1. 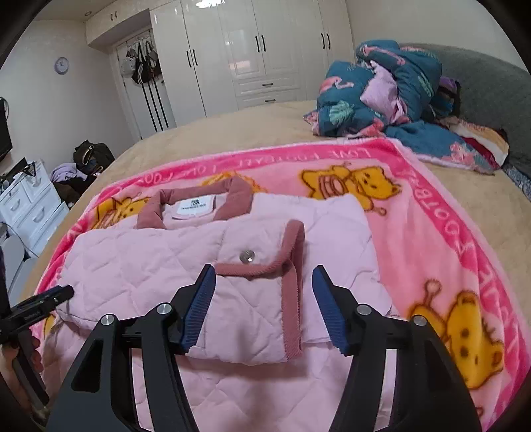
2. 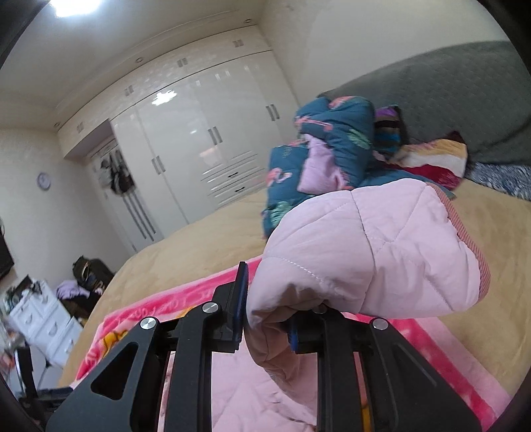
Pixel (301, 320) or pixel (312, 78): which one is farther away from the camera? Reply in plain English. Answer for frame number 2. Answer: Pixel (312, 78).
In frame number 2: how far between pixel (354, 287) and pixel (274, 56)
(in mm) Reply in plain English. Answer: ~3078 millimetres
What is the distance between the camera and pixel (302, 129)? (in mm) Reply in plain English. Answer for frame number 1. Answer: Depth: 795 millimetres.
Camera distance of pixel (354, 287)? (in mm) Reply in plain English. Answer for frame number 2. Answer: That's 69 millimetres.
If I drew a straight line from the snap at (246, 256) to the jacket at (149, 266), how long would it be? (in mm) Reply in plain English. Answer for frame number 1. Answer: It's about 123 millimetres.
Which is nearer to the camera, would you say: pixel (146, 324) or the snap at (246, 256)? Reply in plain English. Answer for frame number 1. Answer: It looks like pixel (146, 324) is nearer.
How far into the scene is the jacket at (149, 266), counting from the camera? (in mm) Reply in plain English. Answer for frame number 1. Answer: Close to 215 millimetres.
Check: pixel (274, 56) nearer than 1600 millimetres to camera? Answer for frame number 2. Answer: No
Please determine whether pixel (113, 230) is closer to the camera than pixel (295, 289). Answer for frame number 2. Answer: No
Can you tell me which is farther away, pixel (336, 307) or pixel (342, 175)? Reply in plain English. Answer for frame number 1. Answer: My answer is pixel (342, 175).
